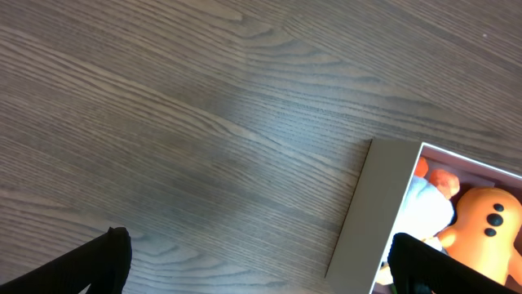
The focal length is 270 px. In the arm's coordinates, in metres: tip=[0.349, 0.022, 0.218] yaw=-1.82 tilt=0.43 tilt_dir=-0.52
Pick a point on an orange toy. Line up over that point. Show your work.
Orange toy: at (477, 240)
Spot straight below the gripper: (238, 168)
Gap right in the picture ~ 0.271 m
Gap up in the picture ~ -0.078 m
Picture right, in the arm's axes = (cos(yaw), sin(yaw)) = (cos(-1.82), sin(-1.82)) = (-0.247, -0.969)
Picture up, in the arm's axes = (-sin(yaw), cos(yaw)) = (0.969, -0.247)
Move = gap right * picture right + gap up * picture up = 0.271 * (-0.247, -0.969) + (-0.078) * (0.969, -0.247) = (-0.143, -0.243) m
New position = tip + move = (0.349, 0.022) + (-0.143, -0.243) = (0.206, -0.221) m
Length of the move = sqrt((-0.143)**2 + (-0.243)**2) = 0.282 m
Lined up before moving (within 0.02 m)? 0.282 >= 0.02, so no
